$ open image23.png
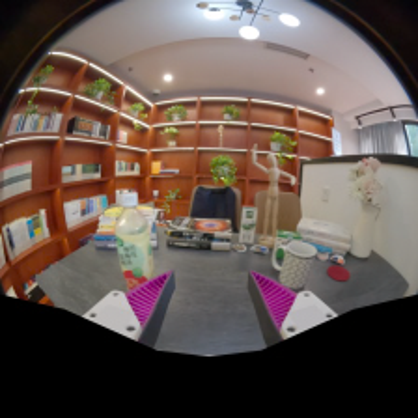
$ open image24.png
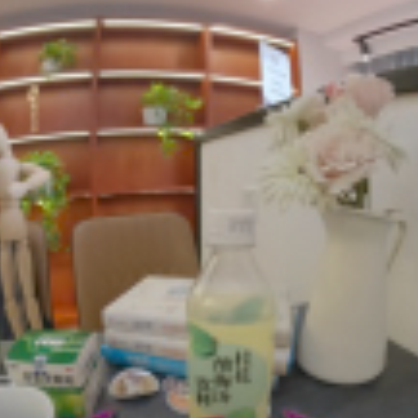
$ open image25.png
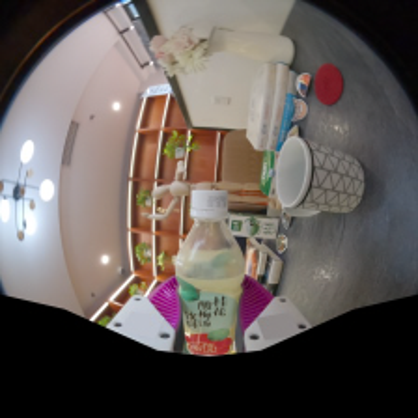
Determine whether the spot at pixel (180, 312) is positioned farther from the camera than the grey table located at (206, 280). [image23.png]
no
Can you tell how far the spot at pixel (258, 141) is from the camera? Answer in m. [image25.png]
0.35 meters
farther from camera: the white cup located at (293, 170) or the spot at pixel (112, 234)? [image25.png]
the spot at pixel (112, 234)
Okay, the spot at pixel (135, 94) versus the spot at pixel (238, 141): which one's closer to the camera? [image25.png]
the spot at pixel (238, 141)
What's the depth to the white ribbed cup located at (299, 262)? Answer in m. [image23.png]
0.30 meters
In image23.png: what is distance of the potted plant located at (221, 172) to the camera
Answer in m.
2.36 meters
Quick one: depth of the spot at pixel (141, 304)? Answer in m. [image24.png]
0.41 meters
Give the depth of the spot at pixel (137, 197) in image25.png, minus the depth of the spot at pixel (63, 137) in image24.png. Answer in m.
0.33 meters
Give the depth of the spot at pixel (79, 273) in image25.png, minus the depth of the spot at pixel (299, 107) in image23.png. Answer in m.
-0.61 meters
